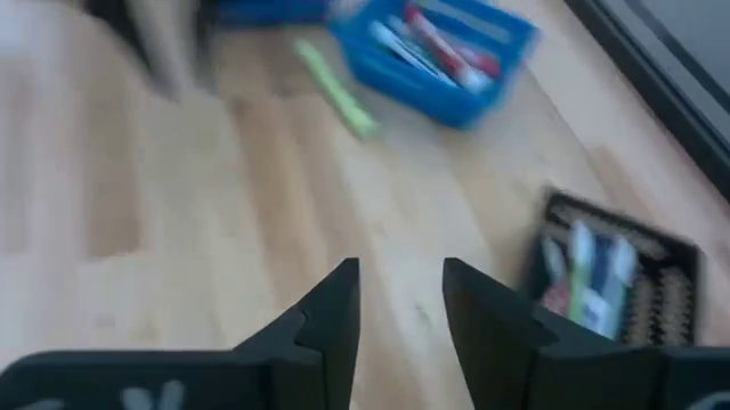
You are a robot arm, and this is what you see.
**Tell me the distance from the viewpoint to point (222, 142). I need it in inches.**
13.0 inches

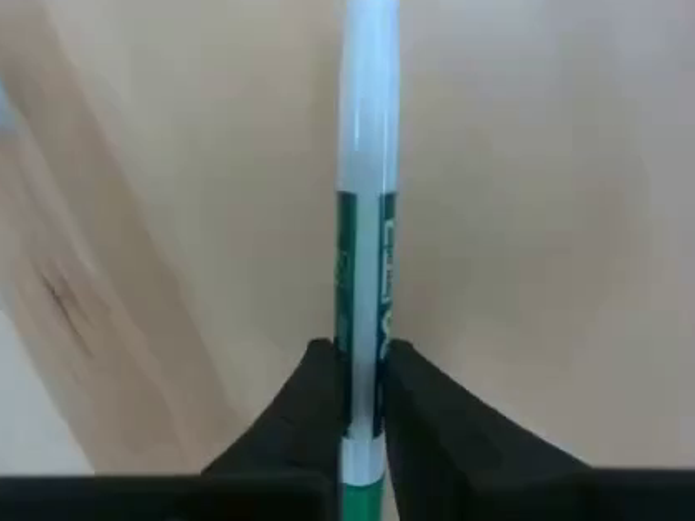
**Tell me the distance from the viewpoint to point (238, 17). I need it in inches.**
3.9 inches

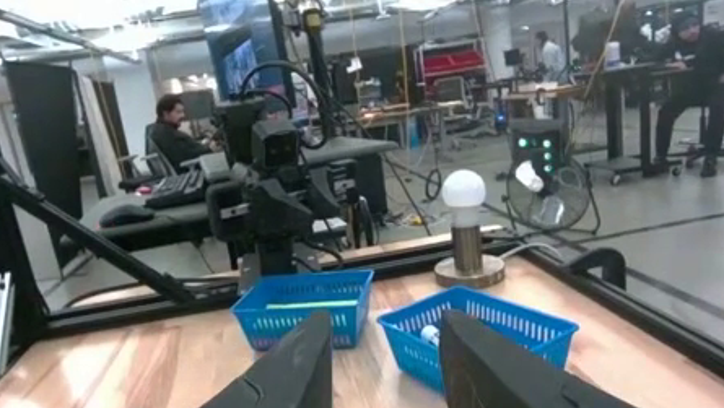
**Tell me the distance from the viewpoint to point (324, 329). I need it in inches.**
3.7 inches

